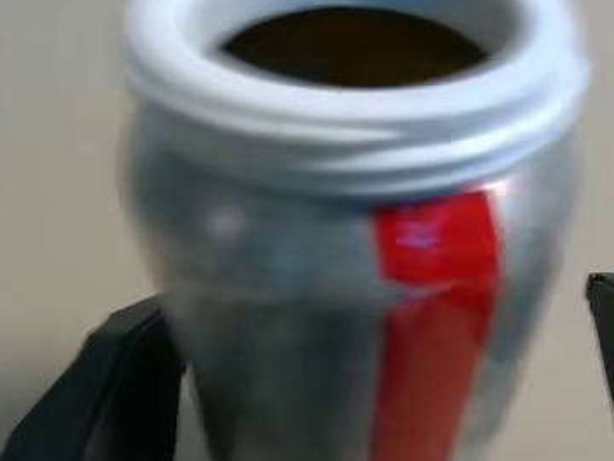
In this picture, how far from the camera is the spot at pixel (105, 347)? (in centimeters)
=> 9.4cm.
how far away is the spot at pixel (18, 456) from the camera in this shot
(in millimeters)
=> 76mm.
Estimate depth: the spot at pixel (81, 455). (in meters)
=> 0.076m.
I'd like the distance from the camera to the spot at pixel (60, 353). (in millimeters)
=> 170mm.
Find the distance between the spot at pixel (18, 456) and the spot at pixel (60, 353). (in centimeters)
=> 9.9cm.
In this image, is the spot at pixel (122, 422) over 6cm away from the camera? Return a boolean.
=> True
